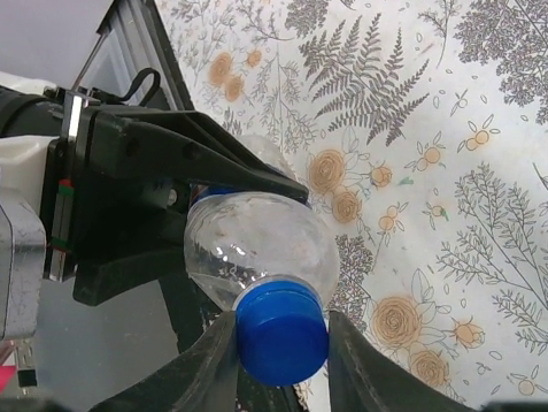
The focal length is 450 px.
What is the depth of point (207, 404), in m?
0.075
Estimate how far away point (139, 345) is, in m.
0.564
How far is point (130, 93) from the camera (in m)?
0.638
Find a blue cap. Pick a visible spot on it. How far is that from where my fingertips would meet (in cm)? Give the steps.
Where the fingertips would meet: at (285, 321), depth ≈ 14.9 cm
Blue cap: at (282, 330), depth ≈ 13.8 cm
Ahead = object depth − fingertip depth = 13.8 − 14.9 = -1.1 cm
Right of the fingertips ≈ -0.1 cm
Down from the fingertips ≈ 0.2 cm
Distance = √(ahead² + right² + down²) = √((-1.1)² + (-0.1)² + 0.2²) = 1.1 cm
